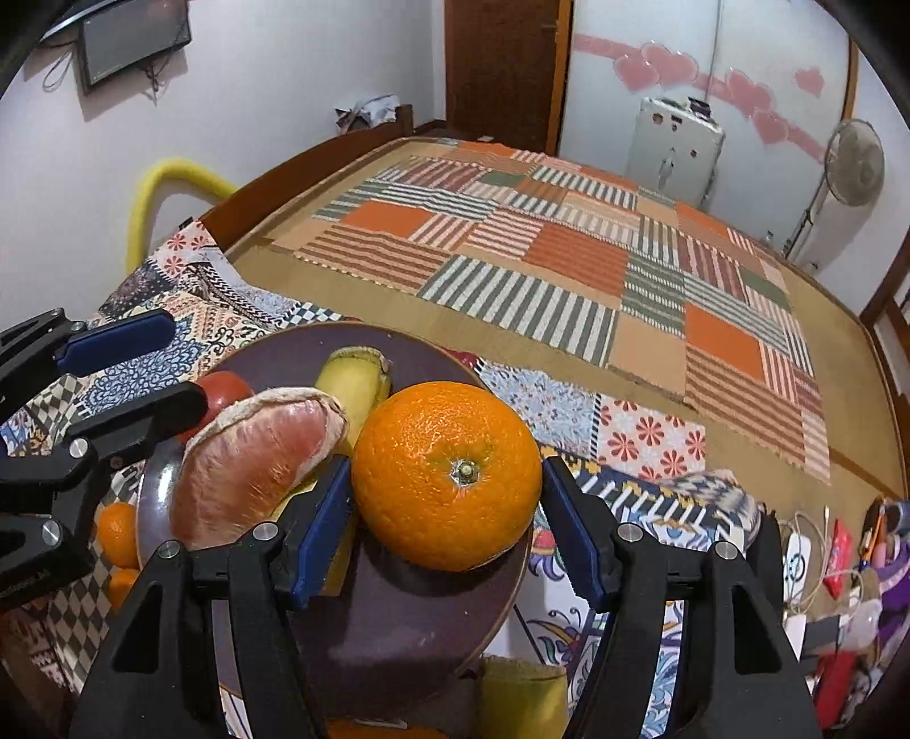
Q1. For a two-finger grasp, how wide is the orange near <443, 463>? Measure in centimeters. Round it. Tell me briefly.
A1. The width of the orange near <443, 463> is 6 centimeters.

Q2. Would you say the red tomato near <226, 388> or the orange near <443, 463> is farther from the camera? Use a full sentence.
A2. Depth comparison of the red tomato near <226, 388> and the orange near <443, 463>: the farther is the red tomato.

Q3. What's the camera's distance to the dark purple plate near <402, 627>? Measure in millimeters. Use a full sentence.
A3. The distance from the camera to the dark purple plate near <402, 627> is 109 millimeters.

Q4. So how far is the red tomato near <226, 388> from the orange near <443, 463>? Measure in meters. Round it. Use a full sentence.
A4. Between the red tomato near <226, 388> and the orange near <443, 463>, the distance is 0.10 meters.

